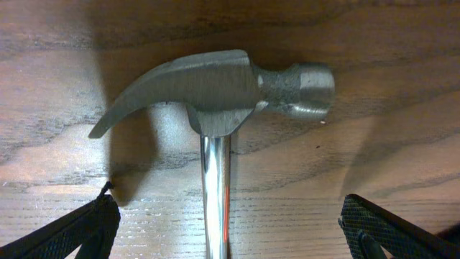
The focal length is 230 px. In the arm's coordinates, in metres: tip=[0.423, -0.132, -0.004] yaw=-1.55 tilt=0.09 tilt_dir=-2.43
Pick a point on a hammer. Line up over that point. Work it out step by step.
Hammer: at (226, 89)
Spot straight below the gripper: (227, 212)
Offset right in the image: about -0.001 m
Offset up in the image: about 0.056 m
Image right, in the arm's axes = (cos(yaw), sin(yaw)) = (cos(-1.55), sin(-1.55)) = (0.021, -1.000)
Image up, in the arm's axes = (-sin(yaw), cos(yaw)) = (1.000, 0.021)
Move = offset right * image right + offset up * image up = -0.001 * (0.021, -1.000) + 0.056 * (1.000, 0.021) = (0.056, 0.002) m
New position = tip + move = (0.423, -0.132) + (0.056, 0.002) = (0.479, -0.130) m
Distance to move = sqrt(0.056^2 + 0.002^2) = 0.056 m
Lined up before moving (within 0.02 m)? 0.056 >= 0.02, so no
